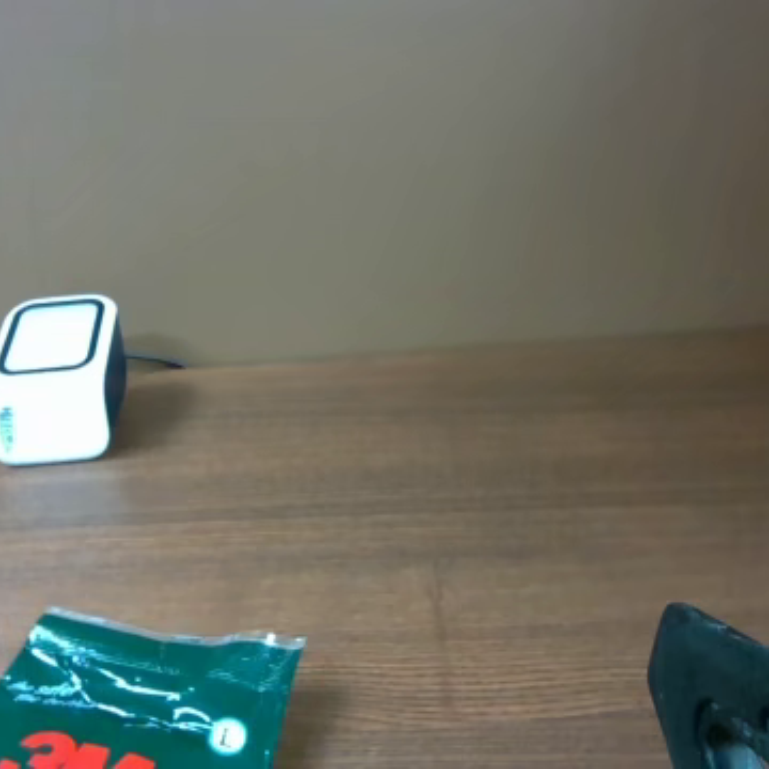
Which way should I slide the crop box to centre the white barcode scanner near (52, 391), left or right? left
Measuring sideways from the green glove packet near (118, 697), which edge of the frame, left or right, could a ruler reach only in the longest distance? right
